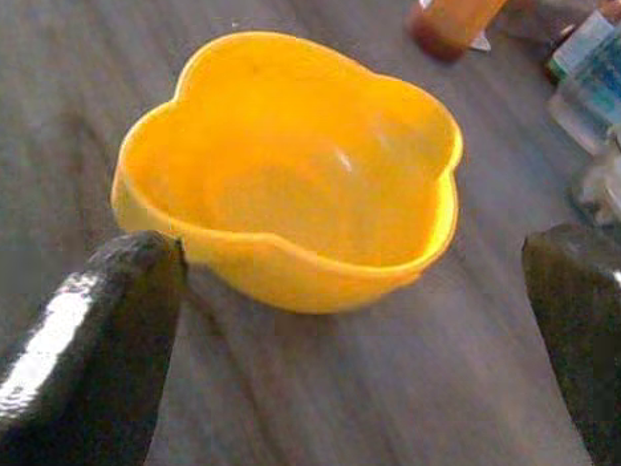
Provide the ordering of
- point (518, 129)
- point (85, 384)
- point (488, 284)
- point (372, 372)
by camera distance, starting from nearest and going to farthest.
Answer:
1. point (85, 384)
2. point (372, 372)
3. point (488, 284)
4. point (518, 129)

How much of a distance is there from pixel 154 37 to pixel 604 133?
0.30 metres

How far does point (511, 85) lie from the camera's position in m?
0.34

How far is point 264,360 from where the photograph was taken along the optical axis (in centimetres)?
16.9

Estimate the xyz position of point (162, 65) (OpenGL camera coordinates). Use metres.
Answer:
(-0.060, 0.069, -0.219)

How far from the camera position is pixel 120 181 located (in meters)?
0.14

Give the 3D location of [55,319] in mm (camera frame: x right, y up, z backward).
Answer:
(-31, -11, -68)

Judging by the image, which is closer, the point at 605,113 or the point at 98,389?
the point at 98,389

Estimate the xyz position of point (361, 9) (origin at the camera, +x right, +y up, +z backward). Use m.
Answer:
(0.031, 0.134, -0.314)

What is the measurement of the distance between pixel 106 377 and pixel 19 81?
0.499ft

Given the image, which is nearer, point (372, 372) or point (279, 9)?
point (372, 372)

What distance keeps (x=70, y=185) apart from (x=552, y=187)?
9.77 inches

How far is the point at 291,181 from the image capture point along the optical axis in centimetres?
22.1

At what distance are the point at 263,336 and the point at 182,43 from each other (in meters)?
0.14

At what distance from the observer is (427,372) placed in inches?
7.69

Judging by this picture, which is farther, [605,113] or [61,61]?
[605,113]

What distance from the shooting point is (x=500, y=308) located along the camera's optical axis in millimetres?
231

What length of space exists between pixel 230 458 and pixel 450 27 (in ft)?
0.96

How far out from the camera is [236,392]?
16.0 cm

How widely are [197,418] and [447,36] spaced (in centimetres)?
28.4

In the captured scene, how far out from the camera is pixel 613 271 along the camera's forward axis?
0.230 feet

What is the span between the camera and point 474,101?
316 millimetres

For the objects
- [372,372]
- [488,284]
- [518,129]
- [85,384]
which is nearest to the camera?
[85,384]
